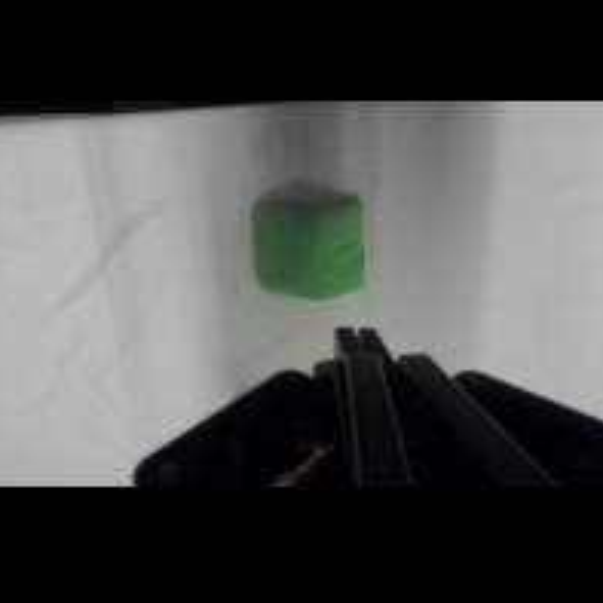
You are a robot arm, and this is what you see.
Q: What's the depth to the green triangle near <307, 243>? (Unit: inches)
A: 12.1 inches.
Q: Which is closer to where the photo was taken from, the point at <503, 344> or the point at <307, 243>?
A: The point at <307, 243>.
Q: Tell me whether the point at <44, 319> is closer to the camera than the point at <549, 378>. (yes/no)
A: Yes.
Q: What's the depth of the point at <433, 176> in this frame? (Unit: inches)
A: 13.2 inches.
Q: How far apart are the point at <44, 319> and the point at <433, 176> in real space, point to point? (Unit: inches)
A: 15.1 inches.
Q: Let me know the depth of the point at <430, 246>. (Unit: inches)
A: 13.9 inches.
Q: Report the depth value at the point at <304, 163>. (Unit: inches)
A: 12.8 inches.
